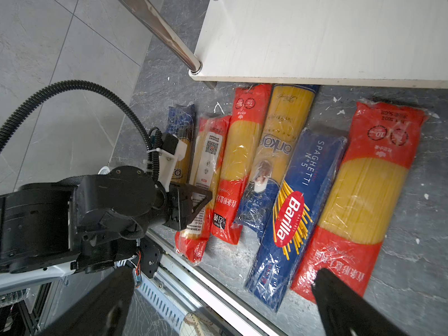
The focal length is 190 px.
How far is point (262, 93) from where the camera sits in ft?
1.179

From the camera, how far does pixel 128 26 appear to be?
0.636 m

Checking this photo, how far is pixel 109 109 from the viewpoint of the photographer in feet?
2.154

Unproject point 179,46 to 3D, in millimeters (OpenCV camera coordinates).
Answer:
(-83, -210, 347)

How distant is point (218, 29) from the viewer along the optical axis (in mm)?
392

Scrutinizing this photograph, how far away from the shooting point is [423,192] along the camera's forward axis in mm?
254

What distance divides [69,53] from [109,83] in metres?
0.119

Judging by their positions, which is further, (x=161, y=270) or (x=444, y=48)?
(x=161, y=270)

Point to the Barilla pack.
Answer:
(301, 203)

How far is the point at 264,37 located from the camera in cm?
33.6

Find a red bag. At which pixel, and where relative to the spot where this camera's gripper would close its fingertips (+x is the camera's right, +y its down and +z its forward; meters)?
(239,151), offset (0.030, -0.079, 0.263)

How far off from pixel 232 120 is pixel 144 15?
20.9 centimetres

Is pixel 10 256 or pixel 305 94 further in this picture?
pixel 305 94

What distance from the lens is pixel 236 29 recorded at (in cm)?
36.9

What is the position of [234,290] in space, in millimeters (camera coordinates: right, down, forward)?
(19, 216, 354)

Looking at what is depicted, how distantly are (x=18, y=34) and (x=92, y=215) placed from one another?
566mm

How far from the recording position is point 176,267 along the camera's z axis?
1.393ft

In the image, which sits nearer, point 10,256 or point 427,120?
point 10,256

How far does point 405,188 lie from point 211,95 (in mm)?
393
